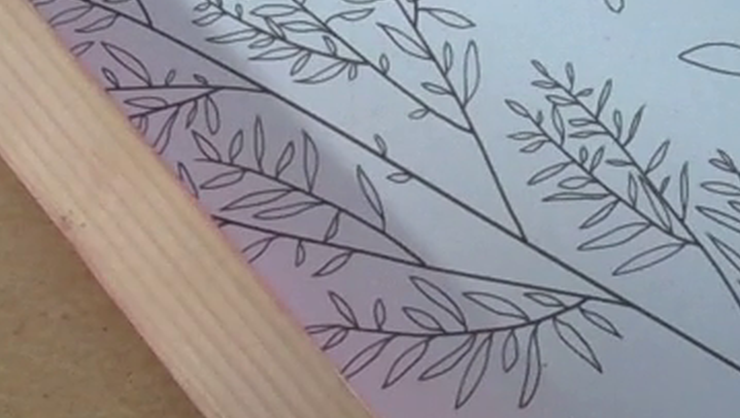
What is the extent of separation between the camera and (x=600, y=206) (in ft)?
0.382

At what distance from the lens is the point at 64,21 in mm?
133

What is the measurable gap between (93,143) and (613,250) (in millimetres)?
66

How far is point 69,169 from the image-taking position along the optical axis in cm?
10.7

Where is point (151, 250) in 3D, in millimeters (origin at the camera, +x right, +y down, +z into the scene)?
(-25, 5, 103)

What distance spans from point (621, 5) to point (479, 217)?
0.120 ft

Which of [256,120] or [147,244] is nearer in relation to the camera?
[147,244]

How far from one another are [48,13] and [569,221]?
0.081 m

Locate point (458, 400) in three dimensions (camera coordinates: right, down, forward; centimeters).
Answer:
(1.1, 2.4, 11.0)

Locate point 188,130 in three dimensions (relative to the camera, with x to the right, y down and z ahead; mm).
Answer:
(-25, -11, 125)

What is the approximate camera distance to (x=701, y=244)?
0.373 ft

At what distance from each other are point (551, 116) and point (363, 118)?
25mm

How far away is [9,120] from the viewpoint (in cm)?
11.0

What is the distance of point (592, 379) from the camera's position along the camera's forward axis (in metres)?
0.109

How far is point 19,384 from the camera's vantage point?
0.376ft

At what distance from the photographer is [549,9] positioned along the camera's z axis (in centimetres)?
12.6

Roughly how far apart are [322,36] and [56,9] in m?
0.040

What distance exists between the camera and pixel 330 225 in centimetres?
11.9

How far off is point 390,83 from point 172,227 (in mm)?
38

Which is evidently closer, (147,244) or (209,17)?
(147,244)

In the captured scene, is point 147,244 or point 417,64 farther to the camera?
point 417,64
